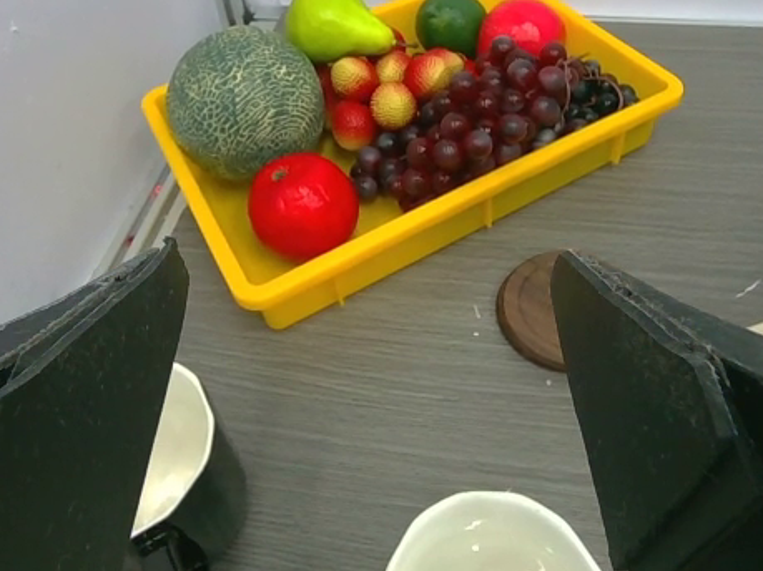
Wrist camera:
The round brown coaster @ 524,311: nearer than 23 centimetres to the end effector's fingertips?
No.
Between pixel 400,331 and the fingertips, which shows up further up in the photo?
The fingertips.
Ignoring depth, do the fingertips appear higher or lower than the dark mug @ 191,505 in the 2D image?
Higher.
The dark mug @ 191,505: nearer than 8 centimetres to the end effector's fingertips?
No.
